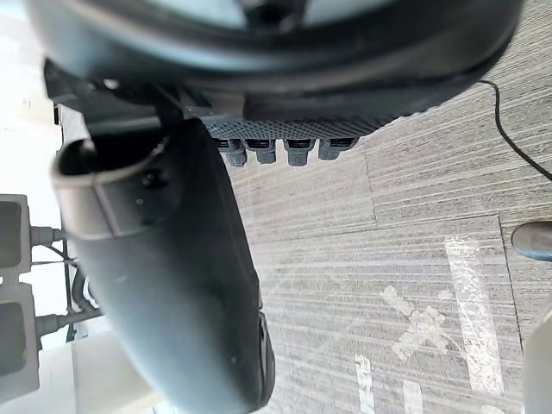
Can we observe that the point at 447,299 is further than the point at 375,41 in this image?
Yes

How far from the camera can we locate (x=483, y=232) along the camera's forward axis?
0.524 m

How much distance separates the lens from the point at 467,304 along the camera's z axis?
0.544 m

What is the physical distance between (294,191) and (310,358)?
53.3 cm

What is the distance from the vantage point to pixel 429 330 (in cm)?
59.7

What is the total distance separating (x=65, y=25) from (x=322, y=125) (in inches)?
2.30

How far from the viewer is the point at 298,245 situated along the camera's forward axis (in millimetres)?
847

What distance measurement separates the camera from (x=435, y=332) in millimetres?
588

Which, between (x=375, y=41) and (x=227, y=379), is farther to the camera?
(x=227, y=379)

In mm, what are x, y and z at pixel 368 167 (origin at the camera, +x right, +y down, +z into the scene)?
(233, -114, 684)

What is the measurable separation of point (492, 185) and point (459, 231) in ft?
0.362

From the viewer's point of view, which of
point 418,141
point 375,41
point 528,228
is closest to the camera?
point 375,41

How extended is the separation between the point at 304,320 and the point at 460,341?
0.425 m

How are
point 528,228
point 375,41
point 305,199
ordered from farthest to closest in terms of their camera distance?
point 305,199 → point 528,228 → point 375,41

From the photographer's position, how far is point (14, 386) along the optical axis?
2.625ft

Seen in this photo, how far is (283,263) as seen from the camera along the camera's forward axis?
0.894 metres

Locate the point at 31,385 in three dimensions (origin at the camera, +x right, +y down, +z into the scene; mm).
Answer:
(-819, 574, 842)

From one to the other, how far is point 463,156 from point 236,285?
63.8cm

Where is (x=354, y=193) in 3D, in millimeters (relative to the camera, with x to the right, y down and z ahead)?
(203, -48, 713)

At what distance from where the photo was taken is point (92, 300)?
1145mm

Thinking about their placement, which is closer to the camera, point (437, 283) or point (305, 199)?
point (437, 283)

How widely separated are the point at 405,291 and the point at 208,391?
26.19 inches

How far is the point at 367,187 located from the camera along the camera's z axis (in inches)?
27.05
